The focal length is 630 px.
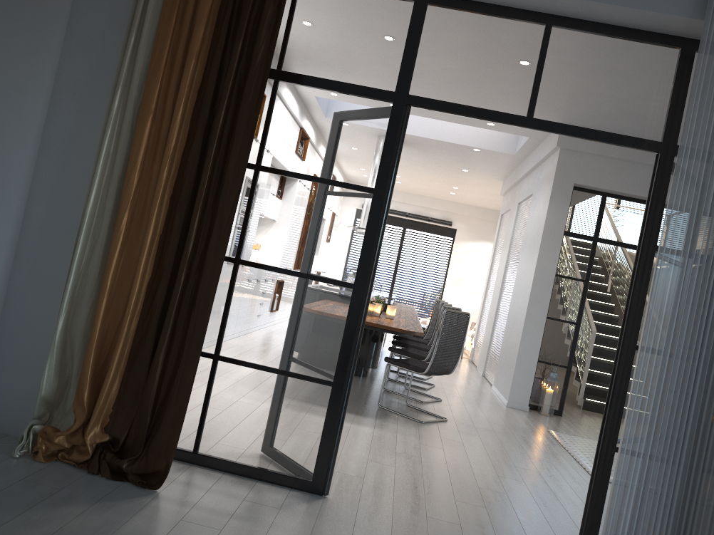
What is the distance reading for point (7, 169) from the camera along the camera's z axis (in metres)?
3.04

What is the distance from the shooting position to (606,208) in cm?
750

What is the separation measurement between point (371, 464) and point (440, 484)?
445 millimetres

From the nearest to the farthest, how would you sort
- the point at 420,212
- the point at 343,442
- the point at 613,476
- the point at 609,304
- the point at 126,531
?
1. the point at 126,531
2. the point at 613,476
3. the point at 343,442
4. the point at 609,304
5. the point at 420,212

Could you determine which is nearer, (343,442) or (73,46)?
(73,46)

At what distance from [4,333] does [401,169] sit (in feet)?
33.3

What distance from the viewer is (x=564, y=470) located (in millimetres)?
4942

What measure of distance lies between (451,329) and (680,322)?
2.82m

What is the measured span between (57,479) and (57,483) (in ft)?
0.16

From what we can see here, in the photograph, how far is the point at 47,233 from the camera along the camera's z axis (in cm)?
323

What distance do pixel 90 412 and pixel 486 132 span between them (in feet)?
25.0

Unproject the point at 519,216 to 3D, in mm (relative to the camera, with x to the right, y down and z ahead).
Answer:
(2438, -769, 9449)

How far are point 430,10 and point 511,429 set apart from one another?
4.15 metres

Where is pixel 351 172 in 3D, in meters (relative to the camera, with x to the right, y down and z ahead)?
(-0.03, -0.51, 3.34)

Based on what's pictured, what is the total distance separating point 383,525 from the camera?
310 cm

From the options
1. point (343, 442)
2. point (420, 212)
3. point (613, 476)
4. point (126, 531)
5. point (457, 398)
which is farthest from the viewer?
point (420, 212)

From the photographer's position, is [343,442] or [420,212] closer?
[343,442]

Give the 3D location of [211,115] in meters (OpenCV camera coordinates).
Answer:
(-0.72, -0.75, 3.09)

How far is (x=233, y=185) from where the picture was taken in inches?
118

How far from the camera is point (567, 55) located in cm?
326

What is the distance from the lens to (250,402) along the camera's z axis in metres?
3.35

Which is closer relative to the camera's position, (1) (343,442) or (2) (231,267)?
(2) (231,267)

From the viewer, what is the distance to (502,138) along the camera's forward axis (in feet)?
30.8
